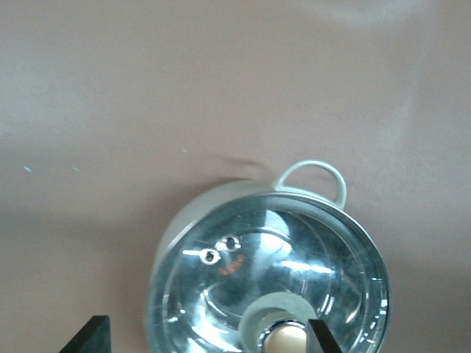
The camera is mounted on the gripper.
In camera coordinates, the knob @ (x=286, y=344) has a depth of 258mm.
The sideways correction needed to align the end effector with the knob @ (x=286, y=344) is 54mm right.
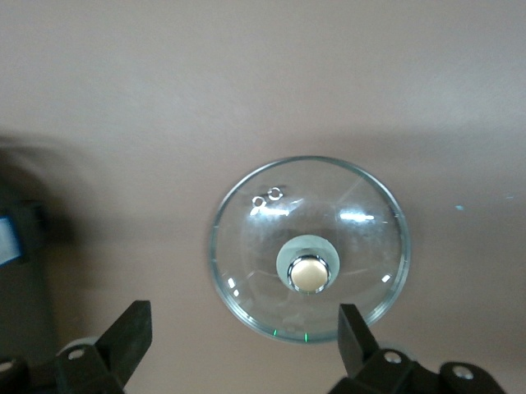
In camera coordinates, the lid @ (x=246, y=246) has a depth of 394mm.
